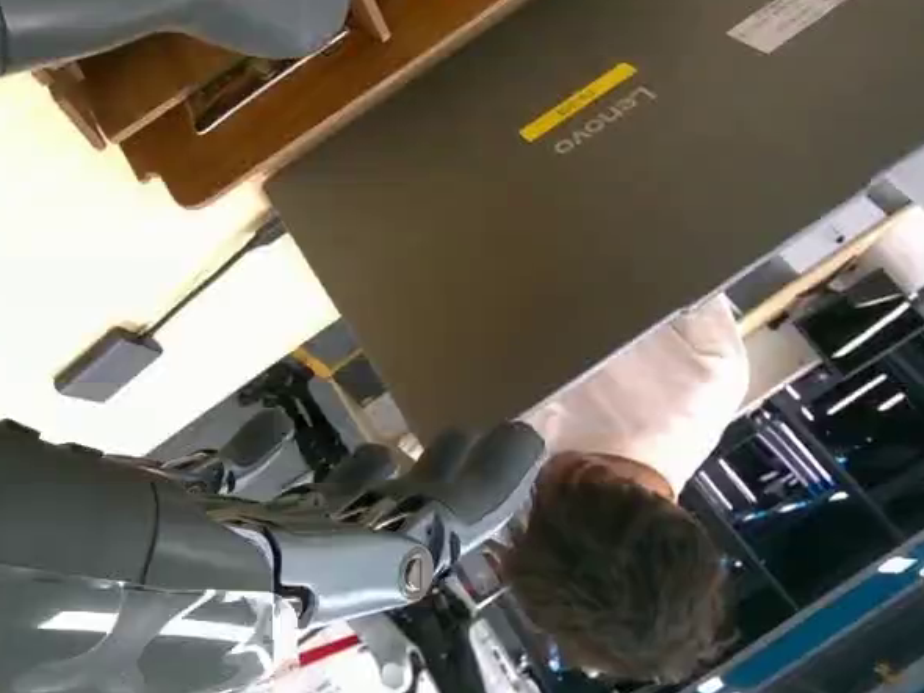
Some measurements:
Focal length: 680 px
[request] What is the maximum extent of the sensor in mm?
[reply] approx. 73 millimetres
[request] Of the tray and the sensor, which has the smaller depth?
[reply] the tray
